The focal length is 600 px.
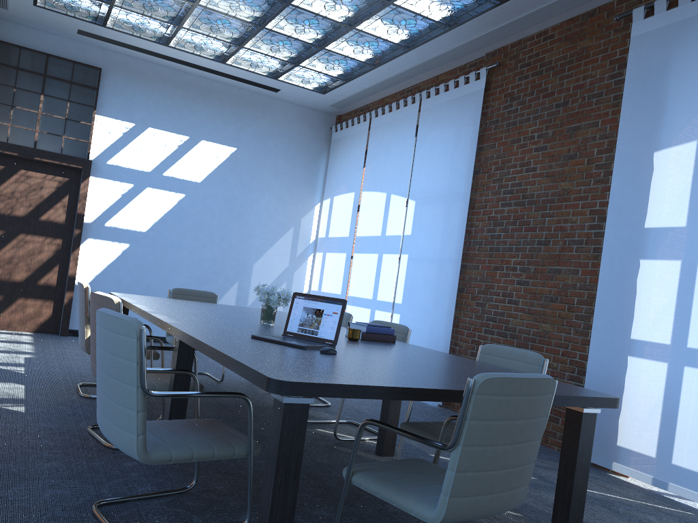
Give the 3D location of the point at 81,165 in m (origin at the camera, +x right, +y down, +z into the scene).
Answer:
(-3.63, -1.64, 8.20)

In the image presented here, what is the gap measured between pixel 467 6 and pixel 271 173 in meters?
4.54

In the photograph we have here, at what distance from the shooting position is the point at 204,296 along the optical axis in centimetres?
669

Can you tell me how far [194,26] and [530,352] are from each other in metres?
5.77

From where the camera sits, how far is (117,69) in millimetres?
8426

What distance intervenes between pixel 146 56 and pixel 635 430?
762 centimetres

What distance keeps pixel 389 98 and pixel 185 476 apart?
6.66 metres

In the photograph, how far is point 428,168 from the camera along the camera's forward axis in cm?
739

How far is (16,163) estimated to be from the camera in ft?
26.1

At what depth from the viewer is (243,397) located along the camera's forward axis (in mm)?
2627

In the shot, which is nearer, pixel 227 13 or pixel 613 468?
pixel 613 468

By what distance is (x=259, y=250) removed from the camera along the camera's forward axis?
956cm

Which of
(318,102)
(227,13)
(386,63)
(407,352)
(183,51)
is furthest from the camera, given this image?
(318,102)

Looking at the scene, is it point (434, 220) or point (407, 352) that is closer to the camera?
point (407, 352)

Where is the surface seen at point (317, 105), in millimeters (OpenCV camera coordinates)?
(-506, -2873, 9647)

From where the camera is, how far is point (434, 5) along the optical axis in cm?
589

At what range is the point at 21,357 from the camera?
626 centimetres

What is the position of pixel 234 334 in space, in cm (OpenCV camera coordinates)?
(-65, 28, 343)

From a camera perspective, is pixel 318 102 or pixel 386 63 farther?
pixel 318 102

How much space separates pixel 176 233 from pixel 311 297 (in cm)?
598

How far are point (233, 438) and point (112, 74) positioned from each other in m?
7.26

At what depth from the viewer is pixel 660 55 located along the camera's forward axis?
4.77m

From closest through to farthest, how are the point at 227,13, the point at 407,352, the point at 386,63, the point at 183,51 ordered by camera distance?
the point at 407,352
the point at 227,13
the point at 386,63
the point at 183,51
